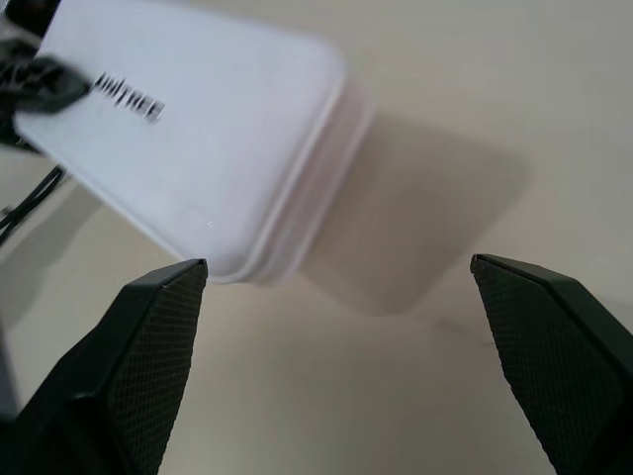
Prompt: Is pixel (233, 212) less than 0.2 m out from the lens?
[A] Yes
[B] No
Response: A

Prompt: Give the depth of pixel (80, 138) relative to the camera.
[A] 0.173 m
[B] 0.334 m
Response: A

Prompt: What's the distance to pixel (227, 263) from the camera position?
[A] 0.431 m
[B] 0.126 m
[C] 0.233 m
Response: B

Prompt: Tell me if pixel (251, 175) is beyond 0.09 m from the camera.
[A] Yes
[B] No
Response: A

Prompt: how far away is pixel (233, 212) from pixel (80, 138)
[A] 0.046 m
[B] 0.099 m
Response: B

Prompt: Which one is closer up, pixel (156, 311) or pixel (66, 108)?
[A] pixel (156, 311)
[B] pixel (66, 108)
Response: A

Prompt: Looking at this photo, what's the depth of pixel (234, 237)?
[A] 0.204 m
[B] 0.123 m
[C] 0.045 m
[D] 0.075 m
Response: B

